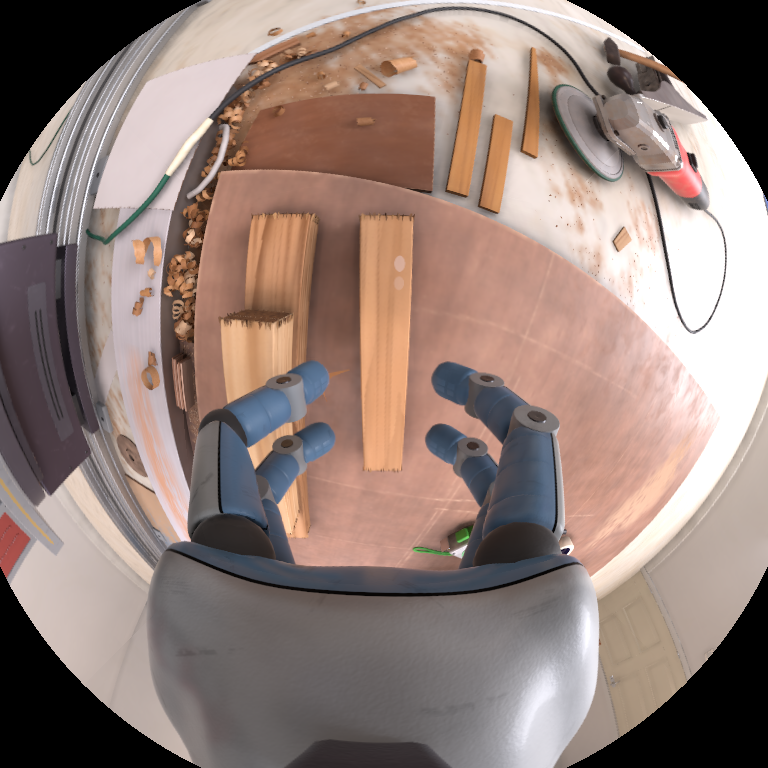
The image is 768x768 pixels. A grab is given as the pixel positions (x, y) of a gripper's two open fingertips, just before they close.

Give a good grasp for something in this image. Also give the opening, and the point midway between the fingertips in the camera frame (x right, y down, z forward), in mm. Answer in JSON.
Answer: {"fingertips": [[349, 355], [419, 356]], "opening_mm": 56, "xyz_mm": [0, -23, 204]}

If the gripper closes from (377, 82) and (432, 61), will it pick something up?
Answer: Yes

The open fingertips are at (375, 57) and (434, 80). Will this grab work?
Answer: No

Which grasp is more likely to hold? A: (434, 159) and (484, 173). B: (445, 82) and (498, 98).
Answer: B

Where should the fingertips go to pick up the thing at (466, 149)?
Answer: [[451, 95], [490, 110]]

